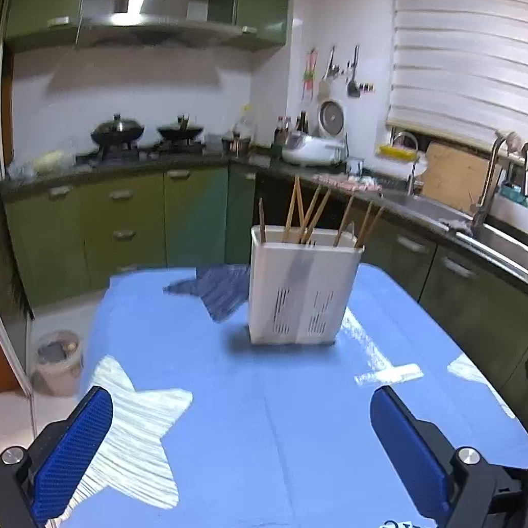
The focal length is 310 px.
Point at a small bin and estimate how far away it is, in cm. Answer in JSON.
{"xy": [298, 285], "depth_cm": 40.3}
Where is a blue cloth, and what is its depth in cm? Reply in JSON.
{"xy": [281, 467], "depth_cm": 29.3}
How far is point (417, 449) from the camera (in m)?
0.073
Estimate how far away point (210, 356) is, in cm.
43.4
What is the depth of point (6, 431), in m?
0.953
